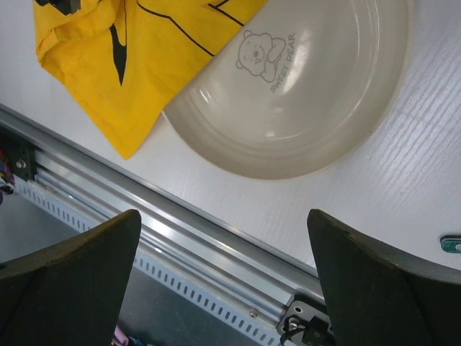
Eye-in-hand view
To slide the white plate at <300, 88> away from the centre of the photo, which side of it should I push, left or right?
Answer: Left.
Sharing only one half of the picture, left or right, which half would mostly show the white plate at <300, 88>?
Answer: Right.
